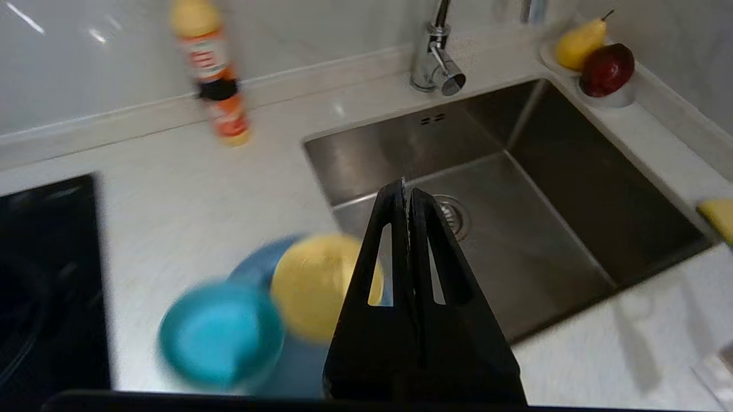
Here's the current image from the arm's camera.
### Which side edge of the image, right or left, would the teal bowl @ 222,331 reach if pushed sideways along the longest route out?
right

### To bring the glossy detergent bottle @ 194,26 into the middle of the view after focusing on the faucet @ 436,70, should I tell the operator to pan left or right?
left

### Would the faucet @ 436,70 need a longer hook than the glossy detergent bottle @ 194,26 to pull it in to the camera?
yes

### If the glossy detergent bottle @ 194,26 were pushed toward the right edge of the photo, would it get horizontally farther from the faucet @ 436,70?
no

